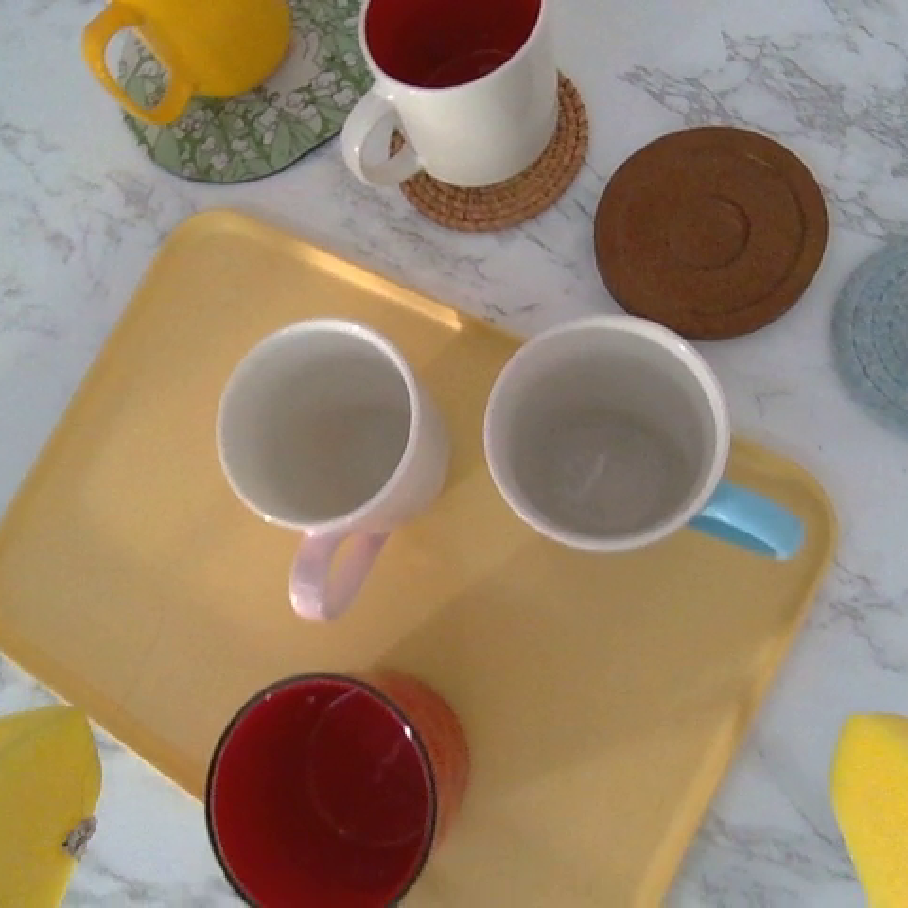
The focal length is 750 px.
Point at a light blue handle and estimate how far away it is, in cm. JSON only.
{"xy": [744, 519], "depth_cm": 24.9}
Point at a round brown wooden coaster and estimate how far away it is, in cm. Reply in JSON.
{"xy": [710, 218], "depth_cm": 36.3}
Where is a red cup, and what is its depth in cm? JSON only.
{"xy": [339, 770], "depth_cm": 34.5}
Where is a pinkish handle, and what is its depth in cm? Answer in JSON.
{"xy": [322, 585], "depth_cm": 28.1}
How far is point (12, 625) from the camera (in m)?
0.400
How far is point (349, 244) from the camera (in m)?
0.410
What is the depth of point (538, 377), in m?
0.284
